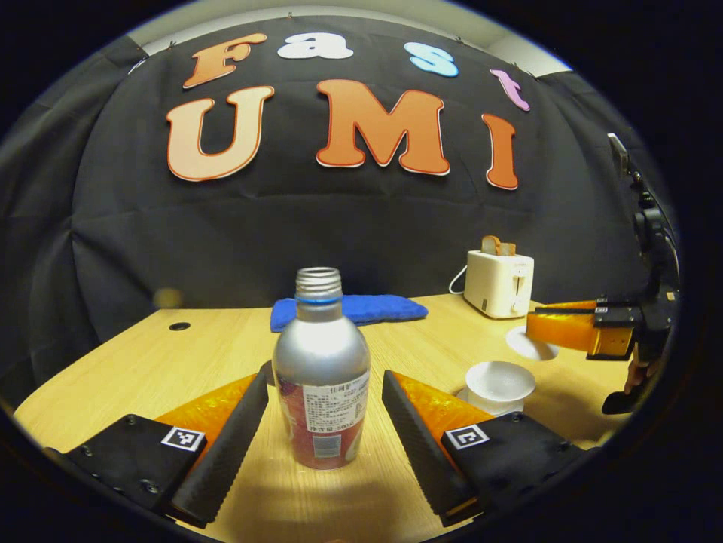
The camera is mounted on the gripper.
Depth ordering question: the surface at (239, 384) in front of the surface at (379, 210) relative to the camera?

Yes

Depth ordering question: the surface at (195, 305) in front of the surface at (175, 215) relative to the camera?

No

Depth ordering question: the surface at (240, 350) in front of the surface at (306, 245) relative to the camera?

Yes

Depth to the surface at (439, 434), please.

7.4 cm

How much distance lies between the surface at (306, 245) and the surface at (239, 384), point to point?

42.8 cm

